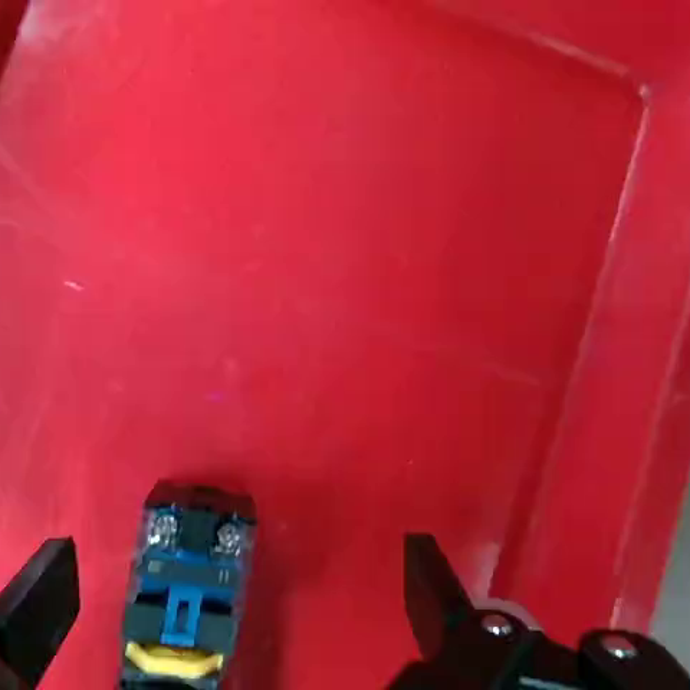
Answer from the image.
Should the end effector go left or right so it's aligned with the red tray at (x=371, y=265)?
Right
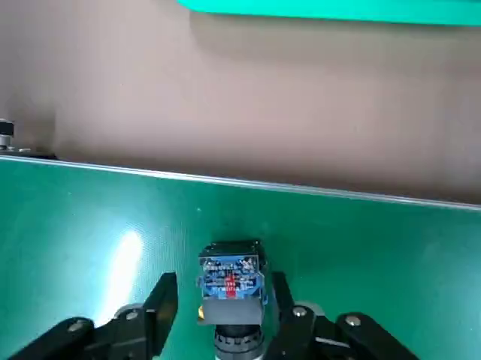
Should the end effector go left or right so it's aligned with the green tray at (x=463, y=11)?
Right
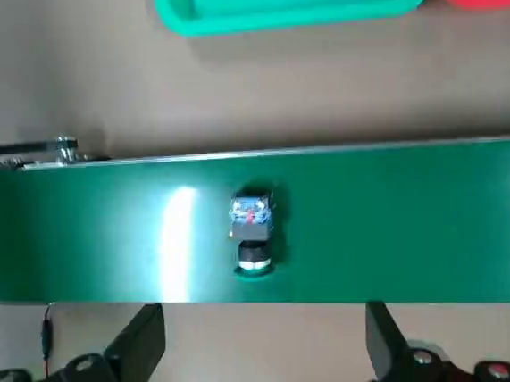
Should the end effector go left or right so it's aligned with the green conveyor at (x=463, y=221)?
Right
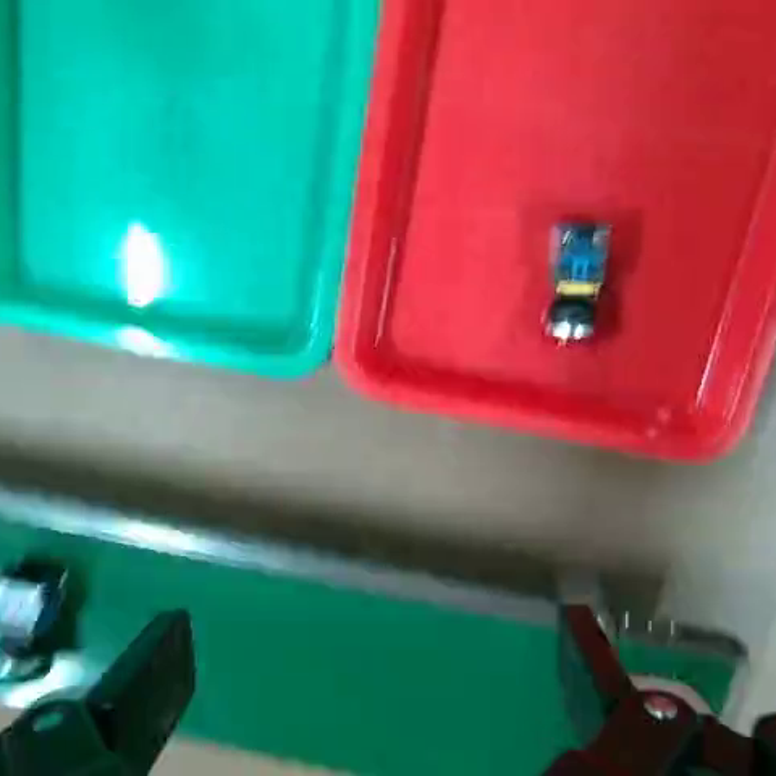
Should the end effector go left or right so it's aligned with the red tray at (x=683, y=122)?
Right
